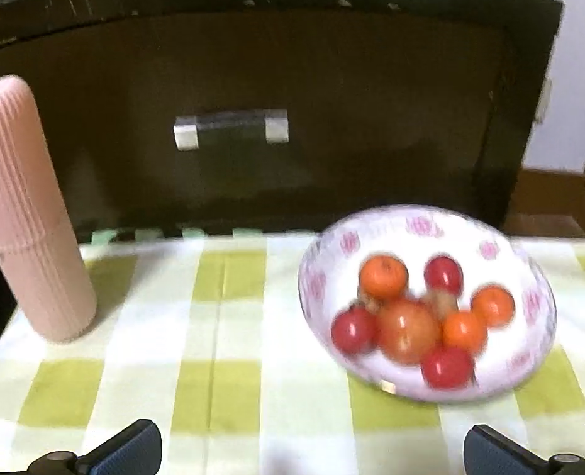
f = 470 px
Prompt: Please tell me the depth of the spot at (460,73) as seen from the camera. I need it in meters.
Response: Close to 0.373 m.

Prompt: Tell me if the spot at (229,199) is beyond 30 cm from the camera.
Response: yep

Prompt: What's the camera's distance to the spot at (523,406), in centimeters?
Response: Depth: 27.0 cm.

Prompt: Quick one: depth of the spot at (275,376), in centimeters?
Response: The spot at (275,376) sits about 30.0 cm away.

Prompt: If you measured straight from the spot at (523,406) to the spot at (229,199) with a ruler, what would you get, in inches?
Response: About 11.9 in, straight-line.

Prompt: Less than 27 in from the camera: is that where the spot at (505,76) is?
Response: yep

